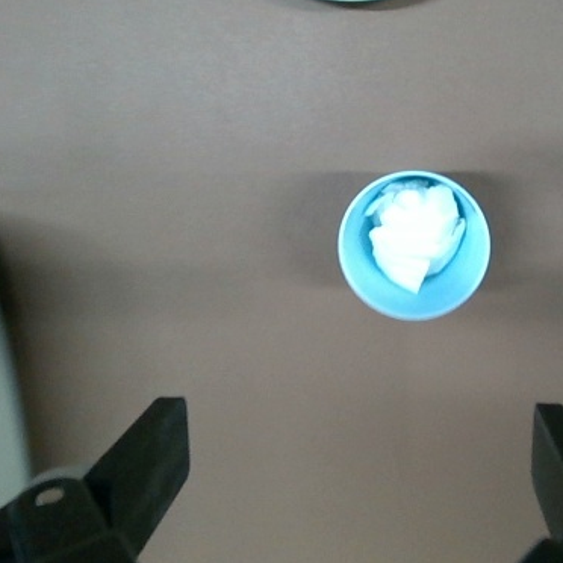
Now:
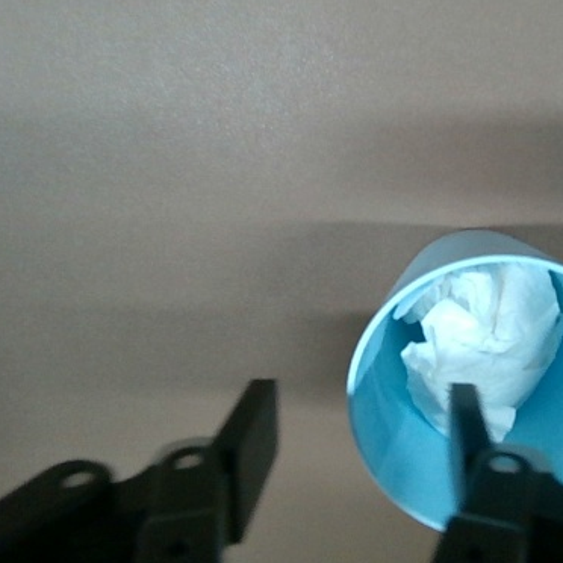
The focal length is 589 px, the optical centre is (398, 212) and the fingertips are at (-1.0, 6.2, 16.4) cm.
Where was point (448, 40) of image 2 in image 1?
[400, 64]
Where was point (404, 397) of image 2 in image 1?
[372, 263]
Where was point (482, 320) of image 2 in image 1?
[413, 214]
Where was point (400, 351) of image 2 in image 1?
[368, 233]
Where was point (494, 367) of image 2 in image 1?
[420, 244]
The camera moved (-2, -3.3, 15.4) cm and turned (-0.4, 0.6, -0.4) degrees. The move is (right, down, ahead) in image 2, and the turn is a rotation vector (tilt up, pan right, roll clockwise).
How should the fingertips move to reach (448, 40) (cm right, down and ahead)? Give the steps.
In image 1: (400, 64)
Lens distortion: small
With the camera's turn undone = (400, 64) rotated by (0.4, -0.6, 0.4) degrees = (395, 60)
Parallax in x = 395 - 448 = -53 px
Pixels from centre = 395 - 398 = -3 px
Depth = (focal length * move right - pixels from centre * move ahead) / parallax = (589 * (-2) - (-3) * 15.4) / (-53) = (-1178 - (-46.2)) / (-53) = -1131.8 / (-53) = 21.4 cm
Right of the camera = (x - centre x) * depth / focal length = (448 - 398) * 21.4 / 589 = 1.8 cm
Down from the camera = (y - centre y) * depth / focal length = (40 - 212) * 21.4 / 589 = -6.2 cm
From the fingertips = (right, down, depth) - fingertips = (1.8, -6.2, 21.4) - (-1.0, 6.2, 16.4) = (2.8, -12.4, 5.0) cm
Between the fingers? no
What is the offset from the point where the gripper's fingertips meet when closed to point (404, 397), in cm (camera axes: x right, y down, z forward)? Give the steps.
In image 1: (372, 263)
Lens distortion: small
With the camera's turn undone = (372, 263) rotated by (0.4, -0.6, 0.4) degrees = (365, 259)
Parallax in y = 259 - 397 = -138 px
Pixels from centre = 259 - 212 = 47 px
Depth = (focal length * move down - pixels from centre * move ahead) / parallax = (589 * (-3.3) - 47 * 15.4) / (-138) = (-1943.7 - 723.8) / (-138) = -2667.5 / (-138) = 19.3 cm
Right of the camera = (x - centre x) * depth / focal length = (404 - 398) * 19.3 / 589 = 0.2 cm
Down from the camera = (y - centre y) * depth / focal length = (397 - 212) * 19.3 / 589 = 6.1 cm
From the fingertips = (right, down, depth) - fingertips = (0.2, 6.1, 19.3) - (-1.0, 6.2, 16.4) = (1.2, -0.1, 2.9) cm
Between the fingers? no
